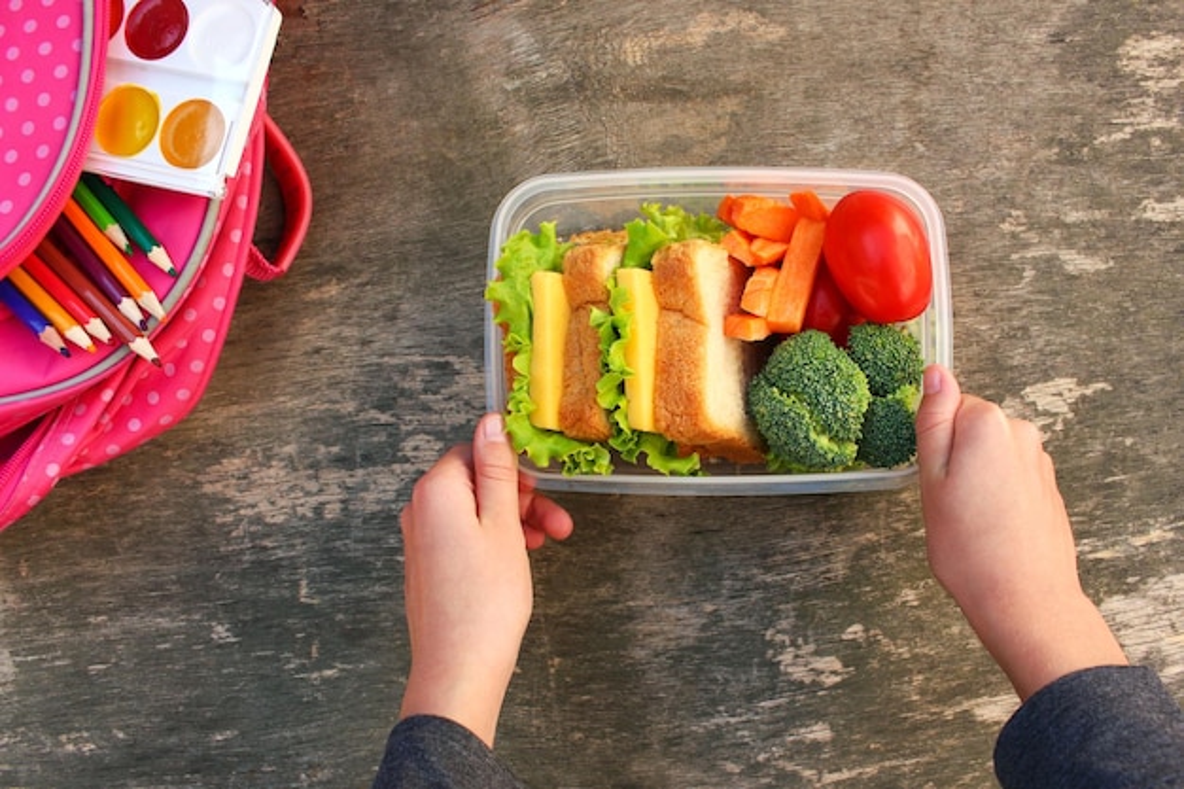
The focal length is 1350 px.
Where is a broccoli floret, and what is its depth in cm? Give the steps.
Pixel: (810, 403)
Opposite edges: (804, 332), (814, 470)
Size in pixels = √((814 − 804)² + (470 − 332)²) = 138 px
Real size ≈ 5.7 cm
Distance from the camera = focal length × real size / size in pixels = 1350 × 5.7 / 138 = 55.8 cm
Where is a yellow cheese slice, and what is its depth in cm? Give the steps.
Pixel: (640, 347)
Opposite edges: (638, 269), (644, 430)
Size in pixels = √((644 − 638)² + (430 − 269)²) = 161 px
Real size ≈ 6.6 cm
Distance from the camera = focal length × real size / size in pixels = 1350 × 6.6 / 161 = 55.3 cm
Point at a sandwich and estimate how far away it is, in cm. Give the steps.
Pixel: (625, 345)
Opposite edges: (528, 231), (736, 462)
Size in pixels = √((736 − 528)² + (462 − 231)²) = 311 px
Real size ≈ 13.0 cm
Distance from the camera = focal length × real size / size in pixels = 1350 × 13.0 / 311 = 56.4 cm
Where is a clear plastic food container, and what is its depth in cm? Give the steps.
Pixel: (704, 197)
Opposite edges: (492, 243), (950, 364)
Size in pixels = √((950 − 492)² + (364 − 243)²) = 474 px
Real size ≈ 21.2 cm
Distance from the camera = focal length × real size / size in pixels = 1350 × 21.2 / 474 = 60.4 cm
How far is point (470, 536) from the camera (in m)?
0.533
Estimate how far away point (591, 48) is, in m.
0.650
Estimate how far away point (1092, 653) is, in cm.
51.6
